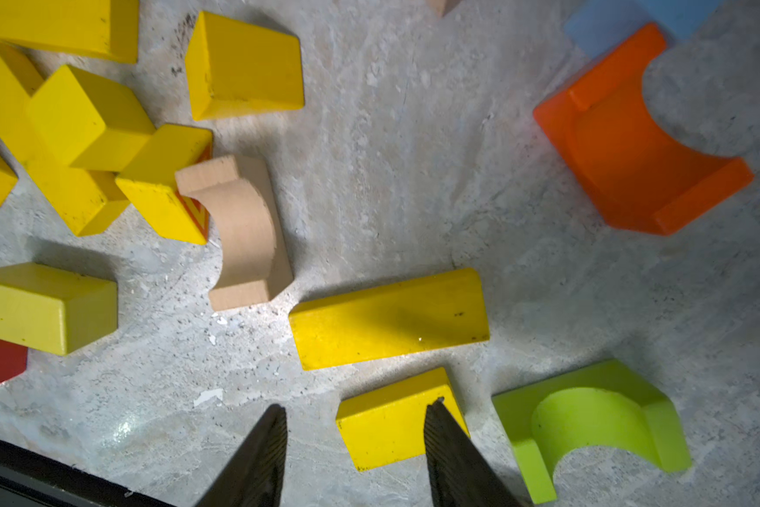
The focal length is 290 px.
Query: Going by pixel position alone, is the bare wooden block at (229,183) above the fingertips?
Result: Yes.
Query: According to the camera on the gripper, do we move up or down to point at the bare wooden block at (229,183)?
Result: It has to go up to point at the bare wooden block at (229,183).
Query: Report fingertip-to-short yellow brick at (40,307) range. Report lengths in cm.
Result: It measures 15.9 centimetres.
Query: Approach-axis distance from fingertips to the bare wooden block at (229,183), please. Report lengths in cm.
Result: Around 6.0 centimetres to go.
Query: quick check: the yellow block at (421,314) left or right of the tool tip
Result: Right for the yellow block at (421,314).
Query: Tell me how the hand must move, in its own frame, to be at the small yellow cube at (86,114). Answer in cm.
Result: In the end effector's own frame, reaching the small yellow cube at (86,114) takes a move of 11.1 centimetres to the left, 8.1 centimetres up and 7.2 centimetres forward.
